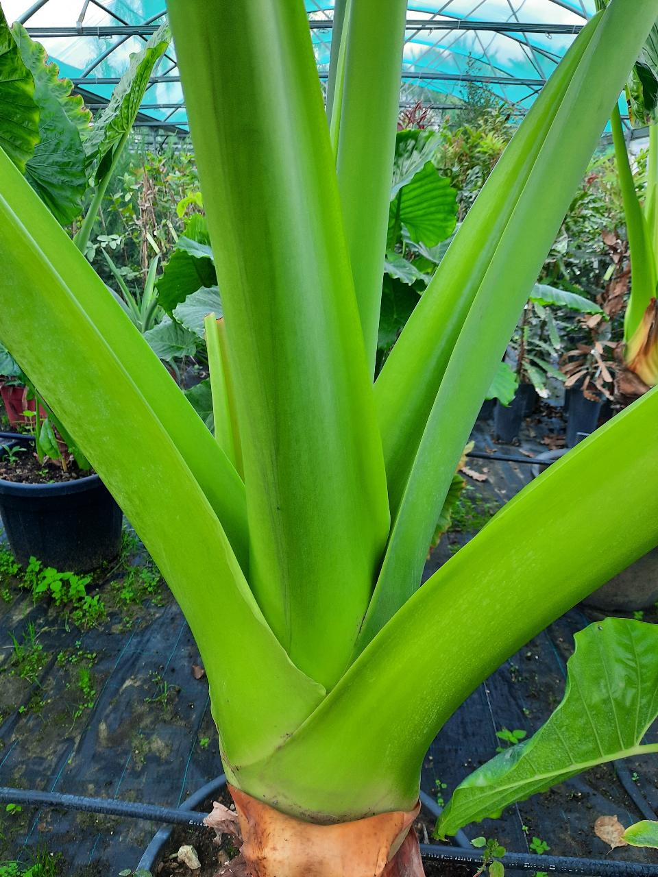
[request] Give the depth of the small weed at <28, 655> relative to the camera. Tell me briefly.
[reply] Estimated at 1668 millimeters.
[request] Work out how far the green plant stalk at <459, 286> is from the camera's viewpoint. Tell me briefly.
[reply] It's 728 millimeters away.
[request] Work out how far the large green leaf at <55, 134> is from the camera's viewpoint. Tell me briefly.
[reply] That's 1422 millimeters.
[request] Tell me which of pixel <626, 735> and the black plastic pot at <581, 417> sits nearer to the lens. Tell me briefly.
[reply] It's pixel <626, 735>.
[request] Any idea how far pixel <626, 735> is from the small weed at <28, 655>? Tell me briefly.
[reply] Roughly 1426 millimeters in a straight line.
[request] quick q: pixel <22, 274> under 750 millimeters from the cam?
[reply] Yes.
